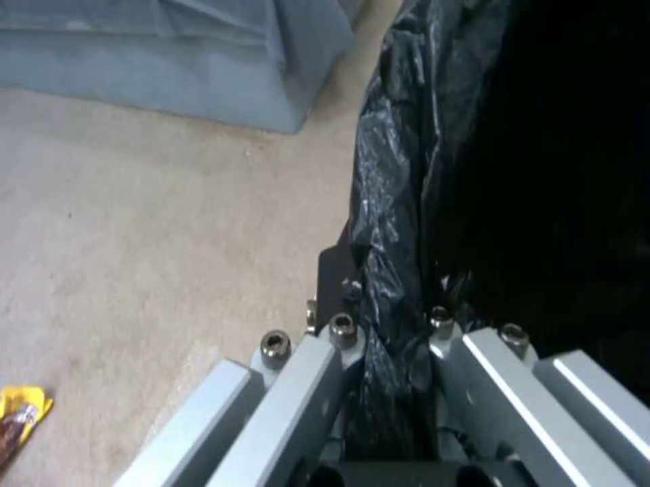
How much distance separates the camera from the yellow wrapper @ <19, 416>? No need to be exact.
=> 522 millimetres.
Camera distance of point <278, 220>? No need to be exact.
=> 619 millimetres.
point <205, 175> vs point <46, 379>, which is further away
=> Point <205, 175>.
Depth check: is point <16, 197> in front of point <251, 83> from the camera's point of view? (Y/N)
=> N.
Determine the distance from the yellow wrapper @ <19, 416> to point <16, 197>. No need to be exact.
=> 515 millimetres.
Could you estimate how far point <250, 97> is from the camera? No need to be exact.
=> 683 millimetres.
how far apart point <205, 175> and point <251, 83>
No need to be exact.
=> 180 millimetres.
